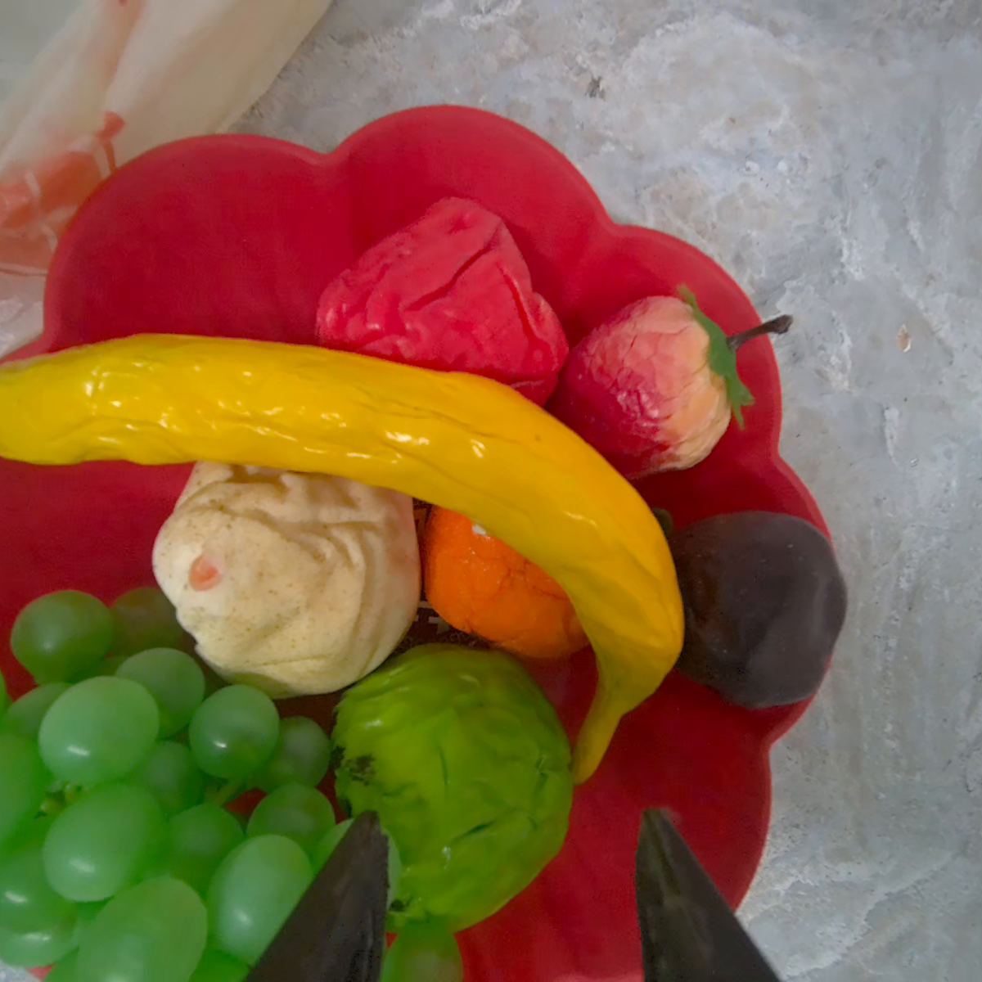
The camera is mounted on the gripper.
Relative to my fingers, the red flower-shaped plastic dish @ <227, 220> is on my left.
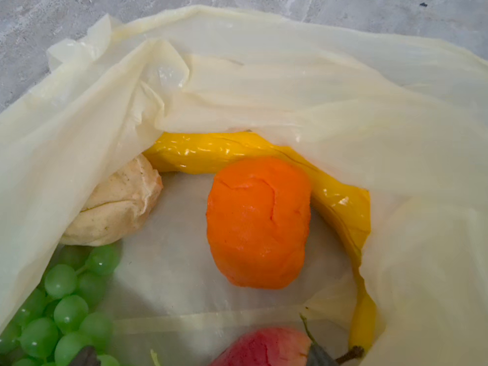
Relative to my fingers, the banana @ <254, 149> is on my right.
